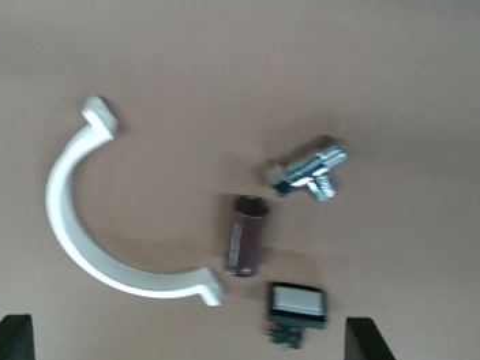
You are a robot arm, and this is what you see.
### Whats the length of the dark brown ridged block @ 246,233
about 2.5 in

### width of the dark brown ridged block @ 246,233?
about 1.0 in

### Distance between the shiny metal fitting @ 310,169 and the dark brown ridged block @ 246,233 please
about 2.8 in

### What is the distance between the camera and the shiny metal fitting @ 310,169?
about 15.4 in

